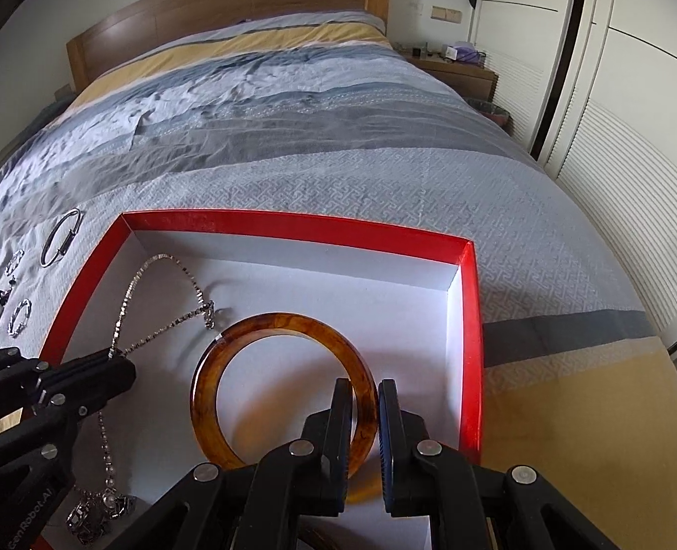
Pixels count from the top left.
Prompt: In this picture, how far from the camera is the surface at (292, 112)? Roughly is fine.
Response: 348 mm

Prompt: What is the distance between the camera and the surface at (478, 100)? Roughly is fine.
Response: 1172 mm

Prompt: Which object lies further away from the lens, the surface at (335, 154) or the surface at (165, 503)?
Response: the surface at (335, 154)

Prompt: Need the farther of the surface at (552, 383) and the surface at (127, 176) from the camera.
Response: the surface at (127, 176)

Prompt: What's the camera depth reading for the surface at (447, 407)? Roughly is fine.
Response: 113 mm

